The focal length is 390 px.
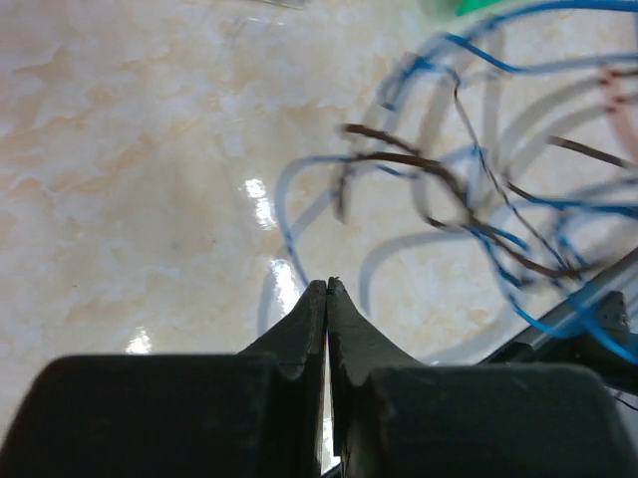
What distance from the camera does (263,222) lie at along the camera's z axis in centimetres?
25.9

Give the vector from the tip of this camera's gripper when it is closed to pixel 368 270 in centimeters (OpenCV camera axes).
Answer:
(3.3, 0.5, 15.3)

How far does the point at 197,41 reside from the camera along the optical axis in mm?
234

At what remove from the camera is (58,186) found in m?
0.20

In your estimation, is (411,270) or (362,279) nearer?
(362,279)

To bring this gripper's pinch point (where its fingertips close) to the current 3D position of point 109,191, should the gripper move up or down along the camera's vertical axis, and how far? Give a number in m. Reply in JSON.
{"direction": "up", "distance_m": 0.046}

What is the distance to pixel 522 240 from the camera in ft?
1.29

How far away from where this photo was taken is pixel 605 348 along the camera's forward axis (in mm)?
406

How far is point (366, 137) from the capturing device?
11.69 inches

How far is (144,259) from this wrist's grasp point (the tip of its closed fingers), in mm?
129

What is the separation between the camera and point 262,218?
258mm

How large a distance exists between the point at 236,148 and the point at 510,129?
27.8 centimetres

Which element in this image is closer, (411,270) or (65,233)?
(65,233)

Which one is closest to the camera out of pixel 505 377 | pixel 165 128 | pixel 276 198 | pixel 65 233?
pixel 505 377

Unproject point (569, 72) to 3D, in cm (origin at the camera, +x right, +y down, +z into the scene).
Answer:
(27.3, -18.6, 42.7)

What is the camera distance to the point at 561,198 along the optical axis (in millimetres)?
427

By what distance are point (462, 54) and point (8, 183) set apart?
347 millimetres

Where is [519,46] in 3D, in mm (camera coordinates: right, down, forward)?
(195, -193, 384)

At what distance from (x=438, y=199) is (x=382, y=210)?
6.1 centimetres

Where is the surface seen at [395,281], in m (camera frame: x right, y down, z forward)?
(0.057, 0.034, 0.315)

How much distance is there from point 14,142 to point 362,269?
0.22 m

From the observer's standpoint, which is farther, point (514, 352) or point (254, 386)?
point (514, 352)

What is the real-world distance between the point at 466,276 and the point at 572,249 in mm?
178

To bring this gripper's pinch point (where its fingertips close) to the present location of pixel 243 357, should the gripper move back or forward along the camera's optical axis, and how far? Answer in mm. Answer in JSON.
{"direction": "back", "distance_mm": 115}

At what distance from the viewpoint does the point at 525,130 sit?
392 mm

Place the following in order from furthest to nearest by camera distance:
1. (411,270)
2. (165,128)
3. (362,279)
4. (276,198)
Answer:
(411,270)
(362,279)
(276,198)
(165,128)

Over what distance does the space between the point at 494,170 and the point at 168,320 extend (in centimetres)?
31.3
